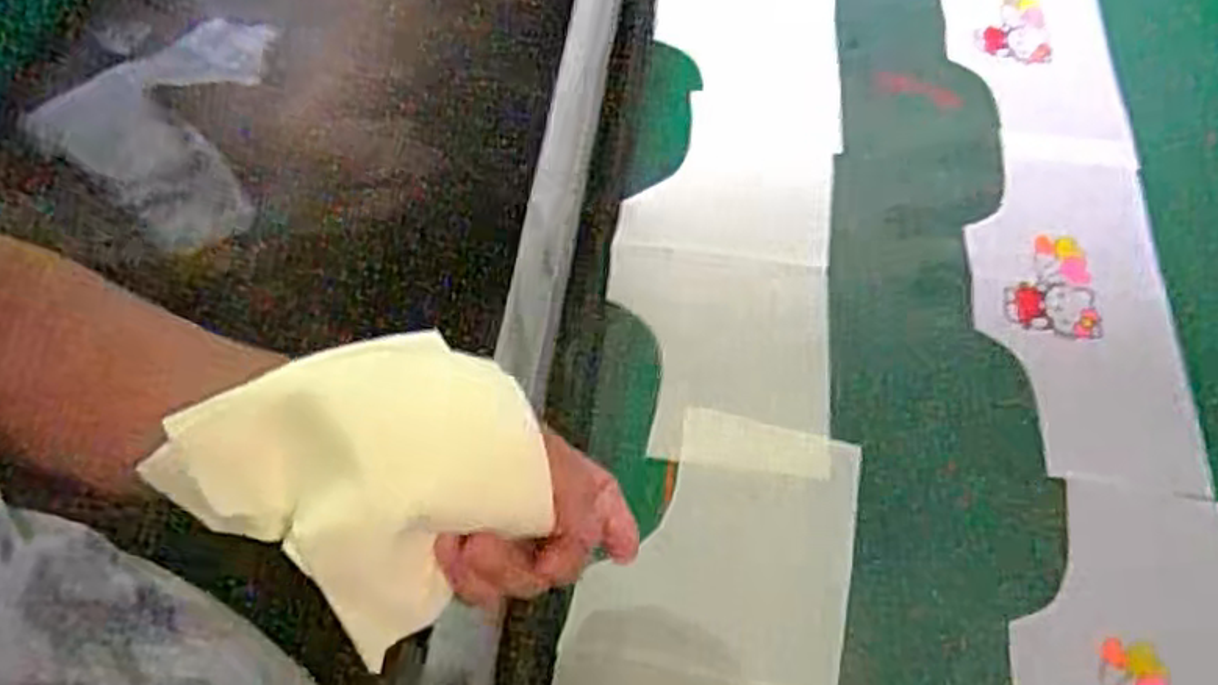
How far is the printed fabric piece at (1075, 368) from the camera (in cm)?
67.2
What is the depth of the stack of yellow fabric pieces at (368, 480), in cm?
43.8
